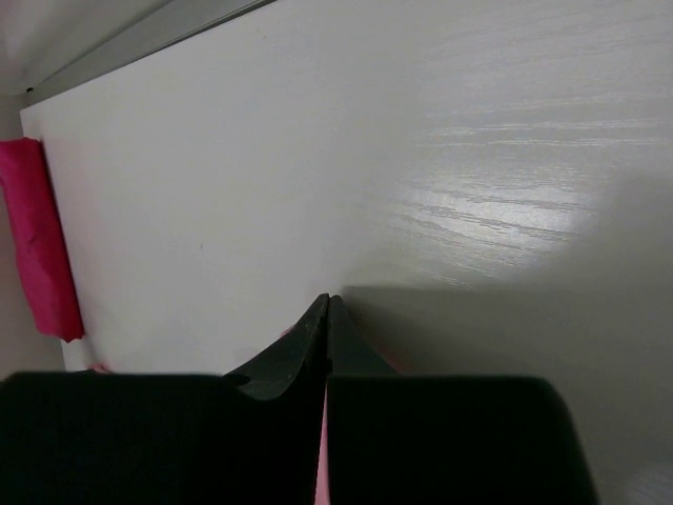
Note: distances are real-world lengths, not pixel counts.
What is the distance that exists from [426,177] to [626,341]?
0.202 feet

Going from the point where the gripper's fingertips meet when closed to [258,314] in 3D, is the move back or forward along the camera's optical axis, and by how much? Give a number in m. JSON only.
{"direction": "forward", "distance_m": 0.042}

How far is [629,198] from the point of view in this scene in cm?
8.3

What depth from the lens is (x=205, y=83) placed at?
190mm

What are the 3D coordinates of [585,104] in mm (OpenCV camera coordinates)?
(50, -30, 85)

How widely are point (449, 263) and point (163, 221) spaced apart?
0.645 ft

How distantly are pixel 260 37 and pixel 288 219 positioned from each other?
70mm

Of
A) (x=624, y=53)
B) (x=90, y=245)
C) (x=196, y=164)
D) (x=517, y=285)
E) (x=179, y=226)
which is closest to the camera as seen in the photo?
(x=624, y=53)

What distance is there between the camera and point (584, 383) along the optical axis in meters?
0.095

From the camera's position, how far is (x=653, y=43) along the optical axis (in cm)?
7.6

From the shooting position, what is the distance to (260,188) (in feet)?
0.567

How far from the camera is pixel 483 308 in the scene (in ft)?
0.360

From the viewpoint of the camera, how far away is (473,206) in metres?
0.107

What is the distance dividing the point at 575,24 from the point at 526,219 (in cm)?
4.2

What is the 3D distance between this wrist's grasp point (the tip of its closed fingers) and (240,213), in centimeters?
6.7

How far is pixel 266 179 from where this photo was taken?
0.169 m

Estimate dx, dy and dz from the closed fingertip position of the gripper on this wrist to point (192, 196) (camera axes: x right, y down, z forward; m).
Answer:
(-0.075, -0.047, 0.068)

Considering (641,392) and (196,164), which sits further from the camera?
(196,164)

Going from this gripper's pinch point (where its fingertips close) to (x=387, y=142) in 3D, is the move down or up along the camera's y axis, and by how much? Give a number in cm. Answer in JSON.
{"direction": "up", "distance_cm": 5.1}

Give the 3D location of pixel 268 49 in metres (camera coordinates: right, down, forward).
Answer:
(-0.029, -0.075, 0.154)

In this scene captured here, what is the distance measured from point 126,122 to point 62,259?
0.271 meters

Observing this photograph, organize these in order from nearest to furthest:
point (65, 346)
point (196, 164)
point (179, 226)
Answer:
point (196, 164) < point (179, 226) < point (65, 346)

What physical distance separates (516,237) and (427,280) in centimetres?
3.0

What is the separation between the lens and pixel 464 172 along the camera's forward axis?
10.7 centimetres

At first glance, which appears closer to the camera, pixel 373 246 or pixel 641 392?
pixel 641 392

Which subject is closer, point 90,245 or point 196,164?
point 196,164

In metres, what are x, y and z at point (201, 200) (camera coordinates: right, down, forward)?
(-0.074, -0.025, 0.212)
